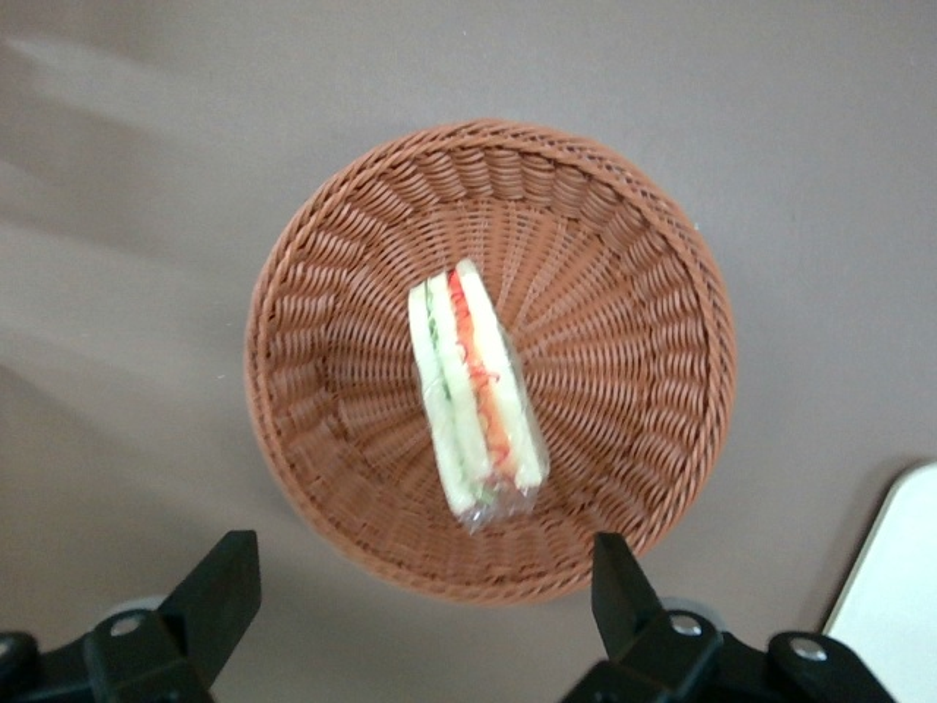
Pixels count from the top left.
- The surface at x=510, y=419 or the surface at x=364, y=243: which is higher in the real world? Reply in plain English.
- The one that's higher is the surface at x=510, y=419.
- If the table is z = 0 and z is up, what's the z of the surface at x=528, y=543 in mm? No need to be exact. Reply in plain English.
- The surface at x=528, y=543 is 31 mm above the table.
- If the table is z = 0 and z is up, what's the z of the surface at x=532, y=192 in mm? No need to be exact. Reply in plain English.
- The surface at x=532, y=192 is 23 mm above the table.
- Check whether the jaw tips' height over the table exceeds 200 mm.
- yes
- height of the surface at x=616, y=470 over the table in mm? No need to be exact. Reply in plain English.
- Measured up from the table, the surface at x=616, y=470 is at 19 mm.
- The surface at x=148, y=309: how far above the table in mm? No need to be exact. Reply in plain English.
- Relative to the table, the height of the surface at x=148, y=309 is 0 mm.
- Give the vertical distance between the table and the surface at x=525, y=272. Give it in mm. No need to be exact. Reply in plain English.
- Relative to the table, the height of the surface at x=525, y=272 is 18 mm.
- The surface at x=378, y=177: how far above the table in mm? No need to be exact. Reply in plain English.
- Measured up from the table, the surface at x=378, y=177 is at 50 mm.
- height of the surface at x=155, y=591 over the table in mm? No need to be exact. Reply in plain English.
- Relative to the table, the height of the surface at x=155, y=591 is 0 mm.
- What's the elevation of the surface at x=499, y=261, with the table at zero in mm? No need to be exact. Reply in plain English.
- The surface at x=499, y=261 is 16 mm above the table.
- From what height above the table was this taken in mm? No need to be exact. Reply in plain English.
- The camera is 388 mm above the table.
